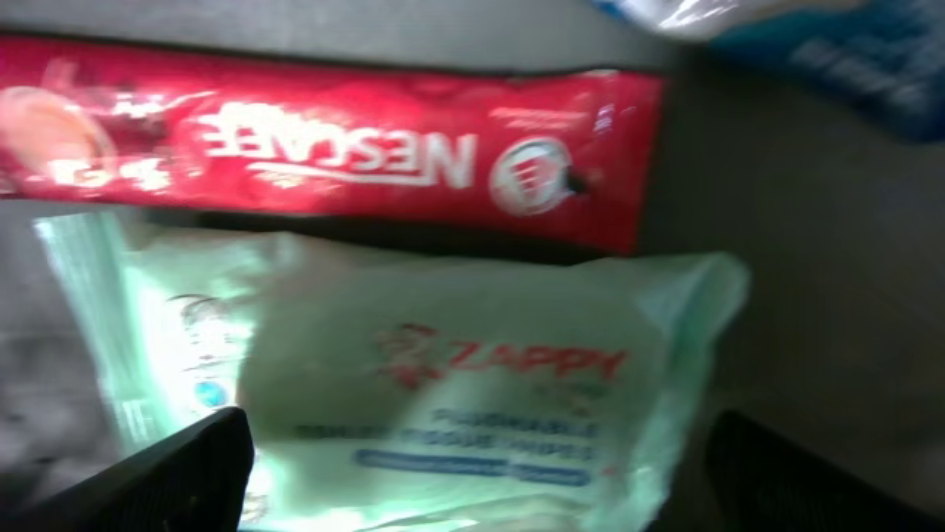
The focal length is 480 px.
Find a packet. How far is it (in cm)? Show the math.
Pixel: (467, 390)
Opposite edges: (97, 365), (695, 406)
Apparent span = sqrt((695 - 97)**2 + (406 - 365)**2) = 599 px
Real span ~ 12.5 cm
Depth = focal length * real span / apparent span = 480 * 12.5 / 599 = 10.0 cm
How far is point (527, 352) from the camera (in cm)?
9.1
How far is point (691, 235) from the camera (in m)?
0.10
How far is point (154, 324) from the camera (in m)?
0.09
